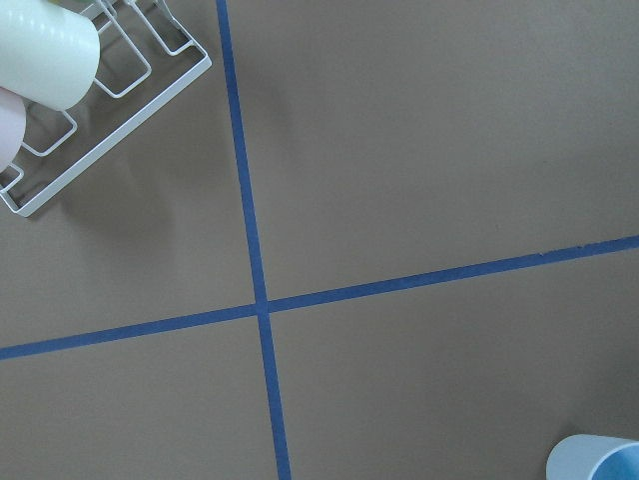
Estimate the camera's range to the spot at pixel column 61, row 219. [centimetres]
Answer:
42.5 cm
Distance of the spot at pixel column 437, row 117 from the lens? [centimetres]
Answer:
41.5 cm
Estimate how far from the lens the spot at pixel column 180, row 342 is. [centimetres]
Answer:
39.1 cm
Which sits closer to the camera, the spot at pixel column 579, row 408 or the spot at pixel column 152, row 71, in this frame?
Answer:
the spot at pixel column 579, row 408
How far away does the spot at pixel column 313, row 312 sit from the point where this was shot? [centimetres]
Answer:
38.7 cm
How far from the camera would you say the spot at pixel column 24, row 340 is? [centimetres]
Answer:
40.3 cm
